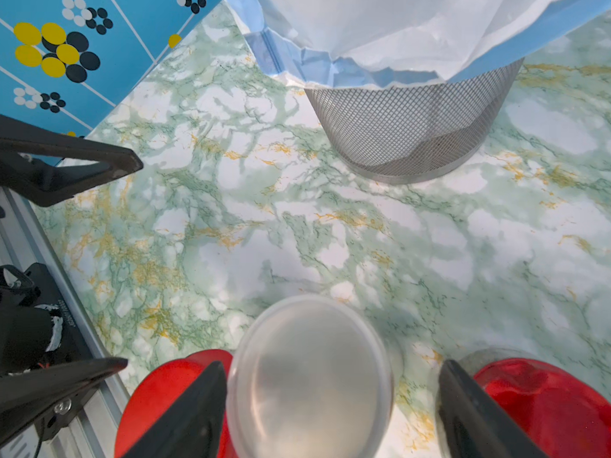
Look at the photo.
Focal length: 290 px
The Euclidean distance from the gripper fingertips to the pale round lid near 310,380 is 0.7 cm.
